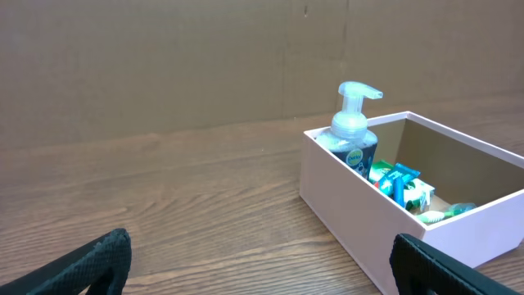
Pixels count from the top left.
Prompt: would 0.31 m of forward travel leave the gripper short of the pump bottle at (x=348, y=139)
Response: No

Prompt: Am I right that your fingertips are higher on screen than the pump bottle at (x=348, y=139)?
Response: No

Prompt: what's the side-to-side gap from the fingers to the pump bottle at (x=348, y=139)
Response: 10.1 cm right

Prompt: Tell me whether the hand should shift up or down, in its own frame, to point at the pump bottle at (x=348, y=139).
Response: Down

